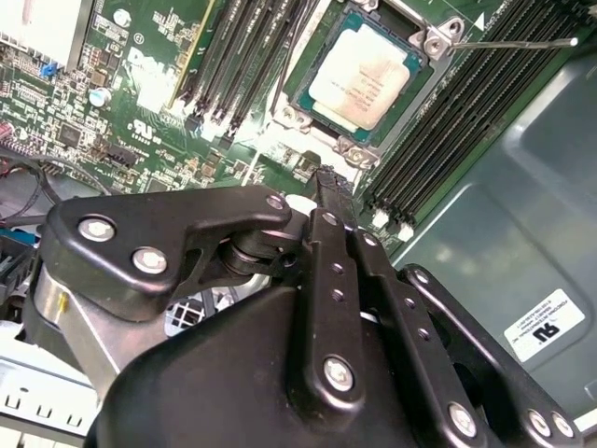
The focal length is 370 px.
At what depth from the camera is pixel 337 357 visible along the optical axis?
6.5cm

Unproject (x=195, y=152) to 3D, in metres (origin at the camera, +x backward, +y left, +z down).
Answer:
(-0.226, 0.062, -0.042)

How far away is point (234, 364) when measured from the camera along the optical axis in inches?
2.46

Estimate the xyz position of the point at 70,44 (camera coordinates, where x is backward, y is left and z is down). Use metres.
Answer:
(-0.186, 0.115, -0.091)

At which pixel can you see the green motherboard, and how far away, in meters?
(140, 85), 0.205 meters

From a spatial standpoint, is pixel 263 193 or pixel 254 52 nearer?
pixel 263 193

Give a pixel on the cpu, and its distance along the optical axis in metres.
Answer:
(364, 78), 0.194 metres

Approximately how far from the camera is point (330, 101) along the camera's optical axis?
7.88 inches

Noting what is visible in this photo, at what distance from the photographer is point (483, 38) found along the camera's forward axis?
7.46 inches

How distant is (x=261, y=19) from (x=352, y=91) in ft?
0.192

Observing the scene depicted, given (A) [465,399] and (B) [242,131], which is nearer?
(A) [465,399]

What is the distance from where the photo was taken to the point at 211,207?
3.78 inches

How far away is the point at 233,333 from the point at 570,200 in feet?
0.538

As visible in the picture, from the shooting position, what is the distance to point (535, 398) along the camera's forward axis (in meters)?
0.088

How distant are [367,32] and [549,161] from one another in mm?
111

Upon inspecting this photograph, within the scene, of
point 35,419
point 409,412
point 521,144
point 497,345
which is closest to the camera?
point 409,412

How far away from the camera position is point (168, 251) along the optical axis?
74 mm

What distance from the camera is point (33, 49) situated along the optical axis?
0.190m

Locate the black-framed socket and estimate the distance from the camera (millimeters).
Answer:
[324,63], 190 millimeters

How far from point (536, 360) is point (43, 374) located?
256mm
